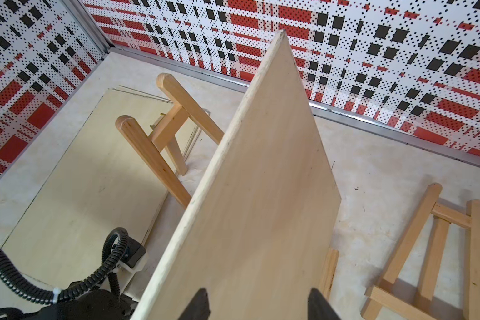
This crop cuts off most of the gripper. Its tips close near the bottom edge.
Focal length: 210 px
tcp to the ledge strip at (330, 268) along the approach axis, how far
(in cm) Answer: 19.3 cm
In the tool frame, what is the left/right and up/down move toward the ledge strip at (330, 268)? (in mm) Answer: 126 mm to the right / 187 mm down
